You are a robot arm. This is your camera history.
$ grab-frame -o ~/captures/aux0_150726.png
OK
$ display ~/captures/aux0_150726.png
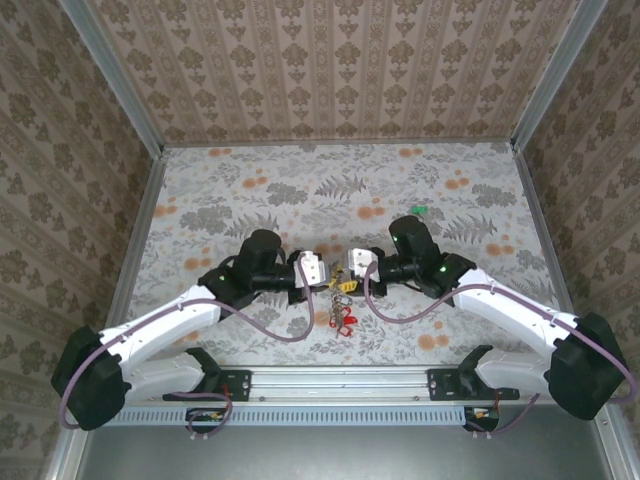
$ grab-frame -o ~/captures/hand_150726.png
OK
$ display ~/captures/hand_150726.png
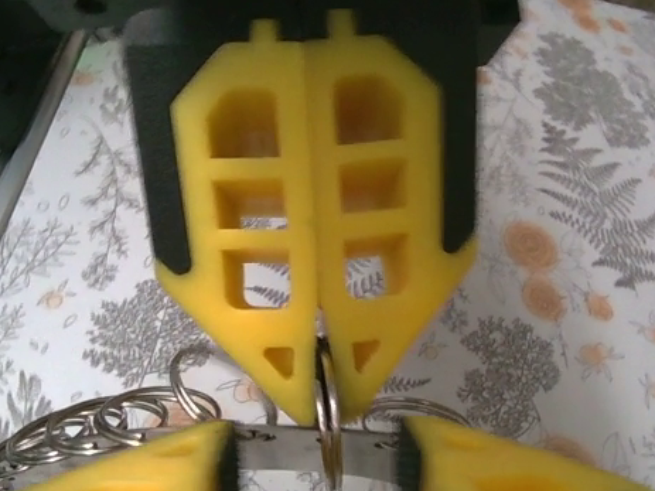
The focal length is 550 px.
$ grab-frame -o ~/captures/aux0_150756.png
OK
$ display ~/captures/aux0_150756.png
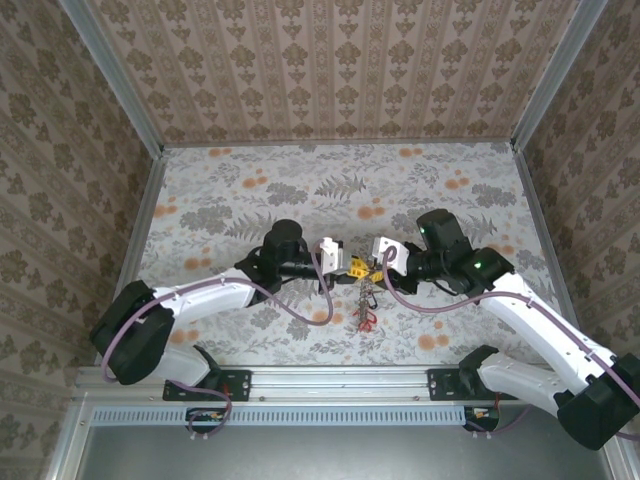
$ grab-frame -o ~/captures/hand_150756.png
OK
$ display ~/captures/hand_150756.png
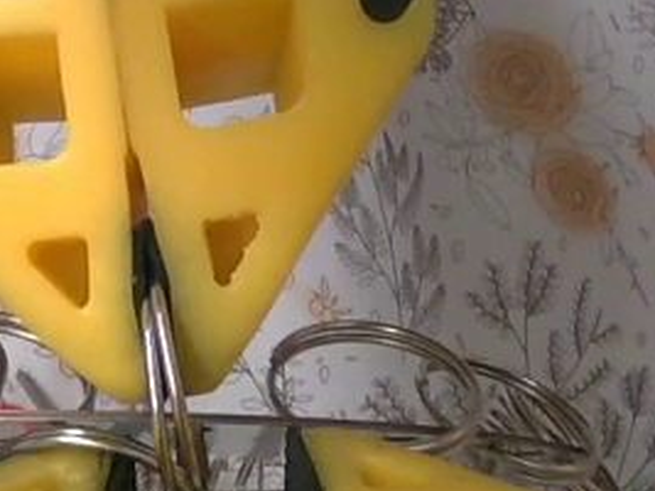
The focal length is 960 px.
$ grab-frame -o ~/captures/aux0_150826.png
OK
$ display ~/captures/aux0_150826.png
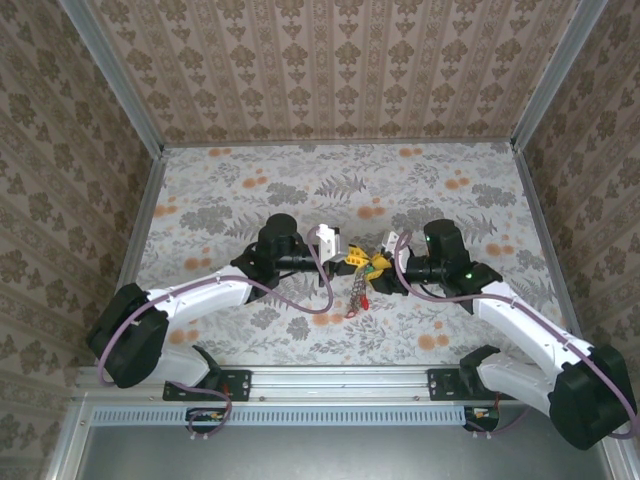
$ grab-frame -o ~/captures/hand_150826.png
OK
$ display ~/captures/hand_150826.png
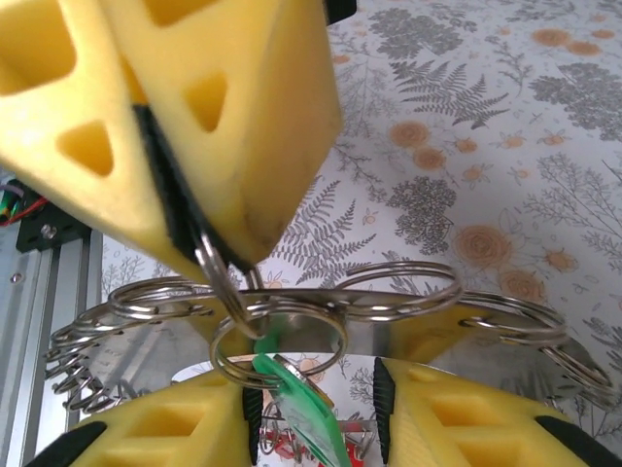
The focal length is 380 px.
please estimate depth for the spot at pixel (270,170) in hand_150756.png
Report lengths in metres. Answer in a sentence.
The spot at pixel (270,170) in hand_150756.png sits 0.078 m from the camera.
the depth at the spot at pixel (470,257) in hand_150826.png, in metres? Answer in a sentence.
The spot at pixel (470,257) in hand_150826.png sits 0.291 m from the camera.
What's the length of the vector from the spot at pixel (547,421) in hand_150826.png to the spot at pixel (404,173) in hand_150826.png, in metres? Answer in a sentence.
A straight line from the spot at pixel (547,421) in hand_150826.png to the spot at pixel (404,173) in hand_150826.png would be 0.310 m long.
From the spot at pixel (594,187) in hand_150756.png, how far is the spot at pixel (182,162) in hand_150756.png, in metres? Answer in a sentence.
The vector from the spot at pixel (594,187) in hand_150756.png to the spot at pixel (182,162) in hand_150756.png has a length of 0.282 m.
